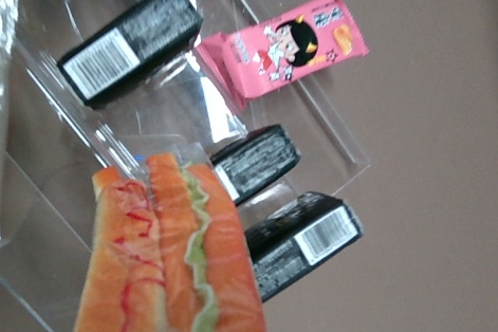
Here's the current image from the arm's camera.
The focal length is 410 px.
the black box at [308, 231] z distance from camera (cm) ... 22.1
